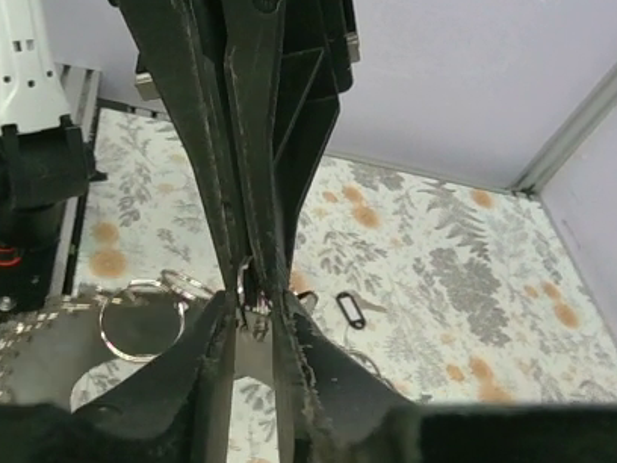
[request] I want to know how far point (607, 371) is from the camera.
(1) 119.0cm (2) 274.3cm (3) 78.4cm (4) 180.7cm
[reply] 3
[request] Does point (8, 97) or point (533, 310) sit farther from the camera?
(1) point (8, 97) (2) point (533, 310)
[reply] 2
[request] Estimate, in the real 3D scene, the distance from point (607, 371) to point (217, 412).
(1) 80.9cm (2) 165.7cm
[reply] 1
[request] how far apart point (316, 155) and point (161, 2)
(1) 3.8cm (2) 7.1cm
[reply] 2
[request] What's the camera's distance to point (20, 312)?
(1) 26.0cm (2) 51.2cm (3) 18.6cm (4) 36.5cm
[reply] 2
[request] Taking 40cm as the threshold, is point (316, 155) beyond it from the camera?
(1) Yes (2) No
[reply] 2
